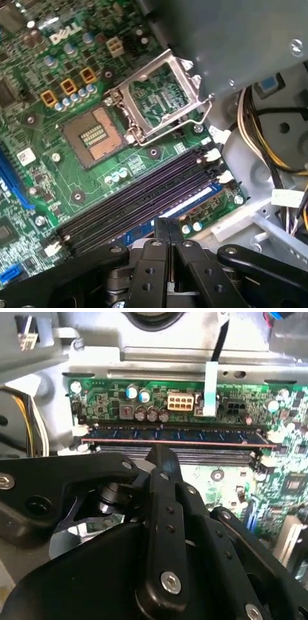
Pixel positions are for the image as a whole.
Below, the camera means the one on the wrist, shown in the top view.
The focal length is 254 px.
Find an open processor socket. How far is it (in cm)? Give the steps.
Position in the image: (95, 135)
Edges: (80, 114), (106, 158)
Span in pixels = √((106 − 80)² + (158 − 114)²) = 51 px
Actual span ≈ 4.2 cm
Depth = focal length × actual span ÷ span in pixels = 254 × 4.2 ÷ 51 = 20.9 cm
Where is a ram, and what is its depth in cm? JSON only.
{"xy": [190, 200], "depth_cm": 19.5}
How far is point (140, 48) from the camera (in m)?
0.21
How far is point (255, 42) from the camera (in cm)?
10.8
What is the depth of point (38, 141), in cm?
21.2
